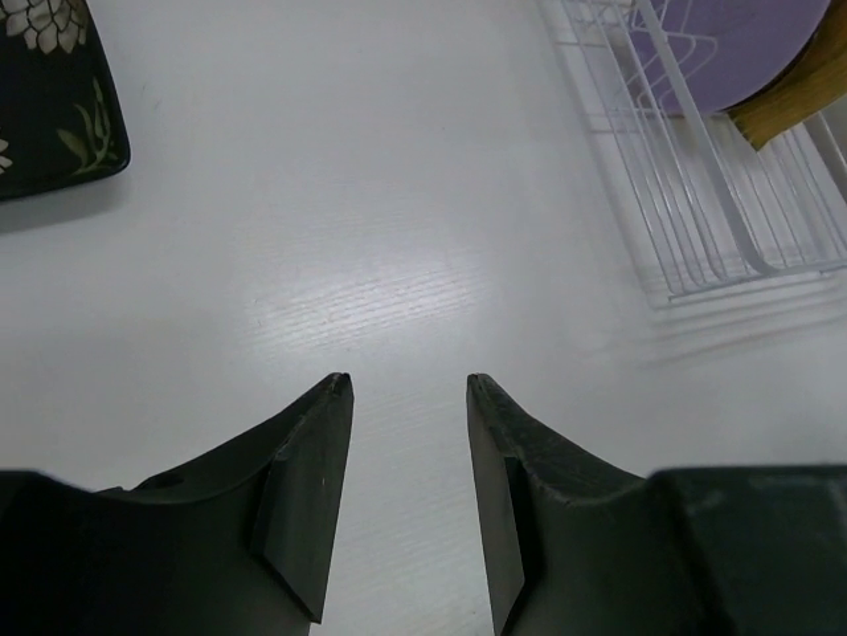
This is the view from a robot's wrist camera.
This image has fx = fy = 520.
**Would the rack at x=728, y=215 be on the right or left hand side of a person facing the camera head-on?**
Left.

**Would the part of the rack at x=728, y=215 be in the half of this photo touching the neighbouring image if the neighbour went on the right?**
Yes.

